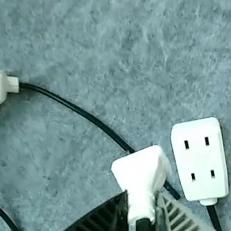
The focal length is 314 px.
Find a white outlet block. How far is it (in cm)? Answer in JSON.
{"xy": [199, 160], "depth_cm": 19.1}
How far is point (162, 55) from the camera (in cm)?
19.1
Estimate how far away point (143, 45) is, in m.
0.190
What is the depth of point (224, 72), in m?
0.189
